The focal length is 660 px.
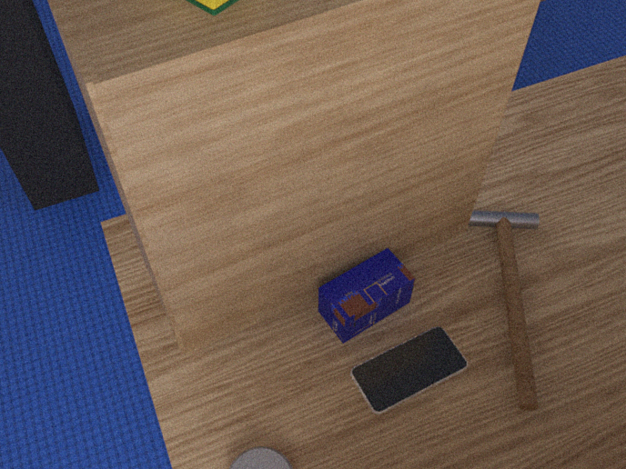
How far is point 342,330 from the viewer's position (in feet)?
3.053

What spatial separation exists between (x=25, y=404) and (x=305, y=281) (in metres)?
1.236

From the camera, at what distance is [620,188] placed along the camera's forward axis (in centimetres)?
113.1

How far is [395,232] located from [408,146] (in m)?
0.182

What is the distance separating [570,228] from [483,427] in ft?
1.253

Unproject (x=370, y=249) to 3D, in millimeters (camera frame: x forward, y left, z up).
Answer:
(970, -85, -22)

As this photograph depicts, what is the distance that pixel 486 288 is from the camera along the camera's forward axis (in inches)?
39.93

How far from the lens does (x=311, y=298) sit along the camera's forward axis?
39.33 inches

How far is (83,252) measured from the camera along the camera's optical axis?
6.926 feet

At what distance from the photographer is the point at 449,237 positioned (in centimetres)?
106.1

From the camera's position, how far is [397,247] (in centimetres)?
100.4

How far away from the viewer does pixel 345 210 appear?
0.858m

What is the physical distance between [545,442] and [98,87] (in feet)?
2.329

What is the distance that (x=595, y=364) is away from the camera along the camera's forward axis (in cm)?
94.1

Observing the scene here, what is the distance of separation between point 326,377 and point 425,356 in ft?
0.472

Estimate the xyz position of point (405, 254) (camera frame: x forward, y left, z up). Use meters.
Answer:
(1.035, -0.145, -0.032)

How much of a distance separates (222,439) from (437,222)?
443mm

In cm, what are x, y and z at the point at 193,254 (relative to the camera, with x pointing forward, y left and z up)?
(77.7, 14.2, -2.4)
